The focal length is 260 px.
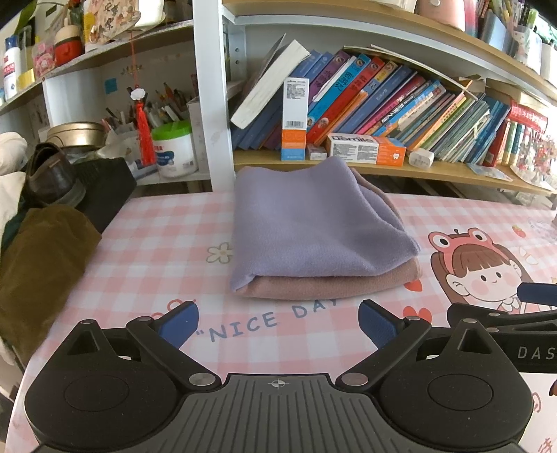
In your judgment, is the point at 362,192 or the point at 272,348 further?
the point at 362,192

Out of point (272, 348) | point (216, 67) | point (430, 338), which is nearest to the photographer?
point (430, 338)

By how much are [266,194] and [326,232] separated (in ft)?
0.32

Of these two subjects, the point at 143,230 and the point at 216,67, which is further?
the point at 143,230

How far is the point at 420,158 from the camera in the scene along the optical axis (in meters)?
0.42

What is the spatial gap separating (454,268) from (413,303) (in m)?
0.10

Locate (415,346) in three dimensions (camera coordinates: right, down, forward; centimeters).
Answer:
(4.3, 3.4, 6.9)

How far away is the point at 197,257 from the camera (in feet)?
0.99

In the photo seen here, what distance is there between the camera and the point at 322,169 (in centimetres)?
35.4

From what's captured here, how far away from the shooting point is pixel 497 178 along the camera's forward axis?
0.43 m

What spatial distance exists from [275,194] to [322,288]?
0.426 ft

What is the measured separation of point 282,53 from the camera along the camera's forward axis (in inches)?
12.12

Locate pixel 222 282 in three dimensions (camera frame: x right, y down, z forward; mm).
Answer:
(-61, 46, 272)

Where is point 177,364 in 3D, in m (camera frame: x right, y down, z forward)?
(-0.029, 0.035, 0.064)

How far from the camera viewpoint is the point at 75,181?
31.0 centimetres

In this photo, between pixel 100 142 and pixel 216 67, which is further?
pixel 100 142

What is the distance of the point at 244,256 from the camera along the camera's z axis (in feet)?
0.75

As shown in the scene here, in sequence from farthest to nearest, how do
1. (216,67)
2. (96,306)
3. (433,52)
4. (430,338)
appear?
1. (433,52)
2. (216,67)
3. (96,306)
4. (430,338)

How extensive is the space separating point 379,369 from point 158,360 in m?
0.06

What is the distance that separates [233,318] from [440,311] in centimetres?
21.7

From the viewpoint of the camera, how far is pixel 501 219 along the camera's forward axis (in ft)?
1.23

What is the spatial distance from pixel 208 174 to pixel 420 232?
39.5 centimetres

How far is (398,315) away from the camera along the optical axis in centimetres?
23.4
